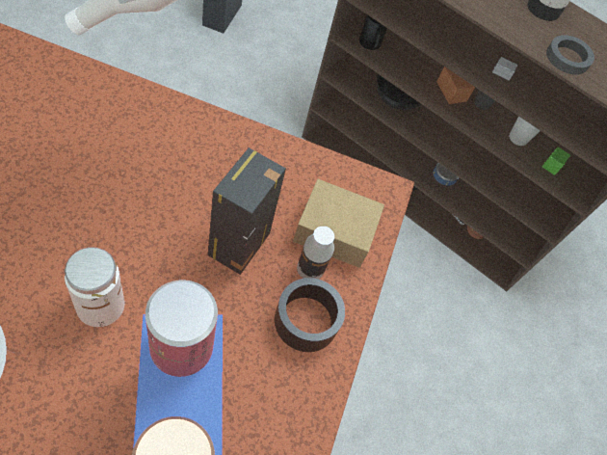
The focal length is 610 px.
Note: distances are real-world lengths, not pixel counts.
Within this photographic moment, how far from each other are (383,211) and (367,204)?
0.08m

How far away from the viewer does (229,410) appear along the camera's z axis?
833mm

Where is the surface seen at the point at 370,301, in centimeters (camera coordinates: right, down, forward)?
(10.4, 11.5, 95.4)

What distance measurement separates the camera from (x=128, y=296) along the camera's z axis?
89.0 cm

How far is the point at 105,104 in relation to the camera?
1061 mm

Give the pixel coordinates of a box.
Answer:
[244, 209]

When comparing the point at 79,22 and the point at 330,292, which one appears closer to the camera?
the point at 79,22

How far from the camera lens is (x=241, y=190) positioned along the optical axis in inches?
31.52

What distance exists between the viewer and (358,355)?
906 millimetres

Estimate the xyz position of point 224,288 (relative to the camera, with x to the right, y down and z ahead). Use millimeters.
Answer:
(-120, 93, 922)

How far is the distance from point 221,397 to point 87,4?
20.17 inches

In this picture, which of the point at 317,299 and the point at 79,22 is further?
the point at 317,299

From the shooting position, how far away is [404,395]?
1.84 meters

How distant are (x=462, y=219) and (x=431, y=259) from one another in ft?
0.62

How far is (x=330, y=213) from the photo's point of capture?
95.8cm

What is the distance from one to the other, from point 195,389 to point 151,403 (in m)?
0.05

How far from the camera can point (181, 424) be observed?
643mm
